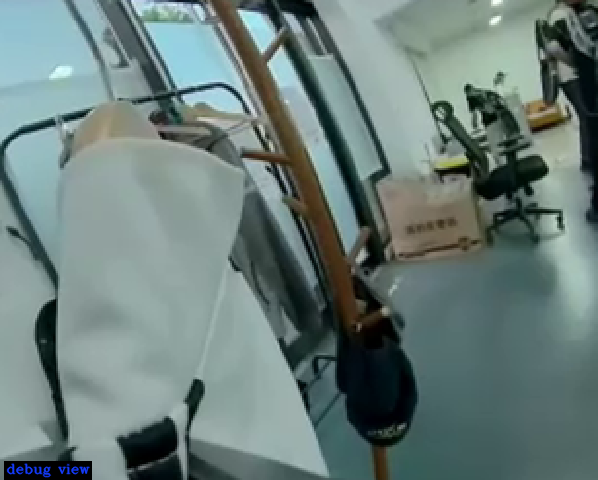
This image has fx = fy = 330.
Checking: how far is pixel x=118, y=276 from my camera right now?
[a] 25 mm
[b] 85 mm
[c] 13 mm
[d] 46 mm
[b] 85 mm
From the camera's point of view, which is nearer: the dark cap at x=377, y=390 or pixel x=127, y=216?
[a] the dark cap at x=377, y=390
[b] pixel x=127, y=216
[b] pixel x=127, y=216
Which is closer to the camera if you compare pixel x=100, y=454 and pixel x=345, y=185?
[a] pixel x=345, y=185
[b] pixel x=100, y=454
[b] pixel x=100, y=454
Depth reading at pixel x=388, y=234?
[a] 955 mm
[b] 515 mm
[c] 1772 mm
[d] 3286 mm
[d] 3286 mm
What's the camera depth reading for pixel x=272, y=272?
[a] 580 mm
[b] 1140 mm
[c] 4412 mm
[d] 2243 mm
[b] 1140 mm
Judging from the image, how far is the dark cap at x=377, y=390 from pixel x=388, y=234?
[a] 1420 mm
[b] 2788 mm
[b] 2788 mm
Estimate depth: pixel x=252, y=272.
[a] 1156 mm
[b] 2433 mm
[a] 1156 mm
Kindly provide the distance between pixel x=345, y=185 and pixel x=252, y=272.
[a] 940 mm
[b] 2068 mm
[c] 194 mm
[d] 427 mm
[b] 2068 mm
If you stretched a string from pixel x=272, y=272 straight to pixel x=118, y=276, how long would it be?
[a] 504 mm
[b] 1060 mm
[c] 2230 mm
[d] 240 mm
[b] 1060 mm
